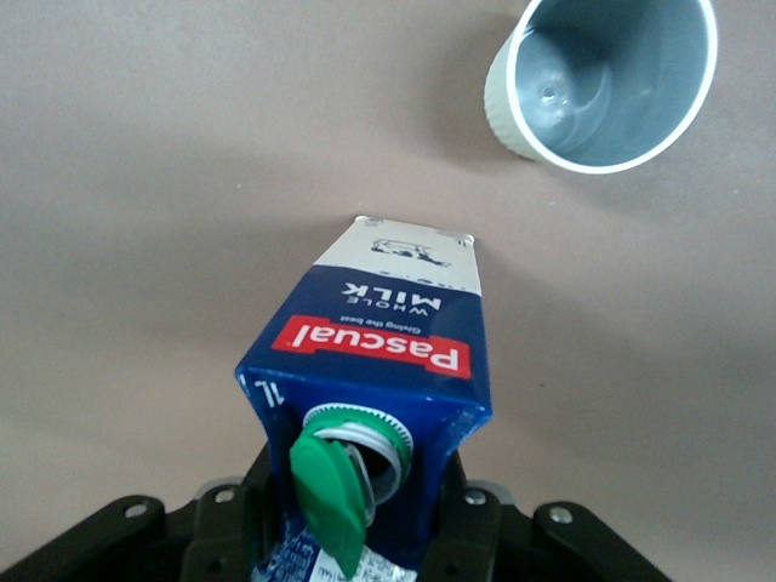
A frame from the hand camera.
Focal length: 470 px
(1) The camera defines the axes x right, y down, z forward. What's the position of the cup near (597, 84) relative to it in cm?
Solution: (11.9, -12.3, 27.0)
